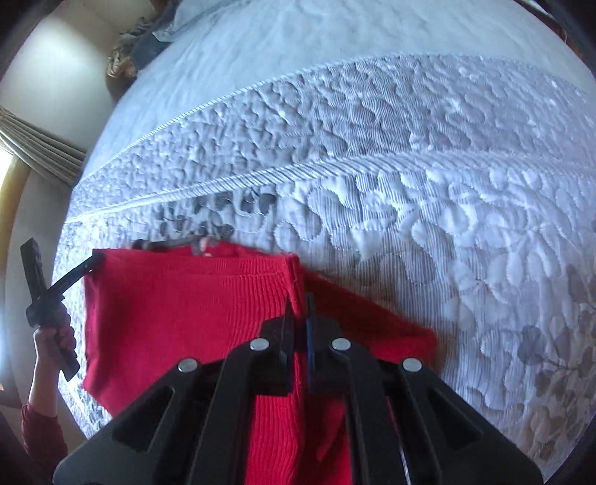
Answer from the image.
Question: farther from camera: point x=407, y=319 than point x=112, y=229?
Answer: No.

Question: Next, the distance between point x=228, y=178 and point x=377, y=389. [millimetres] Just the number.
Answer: 219

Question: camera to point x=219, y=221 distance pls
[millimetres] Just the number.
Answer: 209

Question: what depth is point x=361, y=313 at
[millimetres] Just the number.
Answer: 128

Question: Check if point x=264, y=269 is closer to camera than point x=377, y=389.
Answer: No.

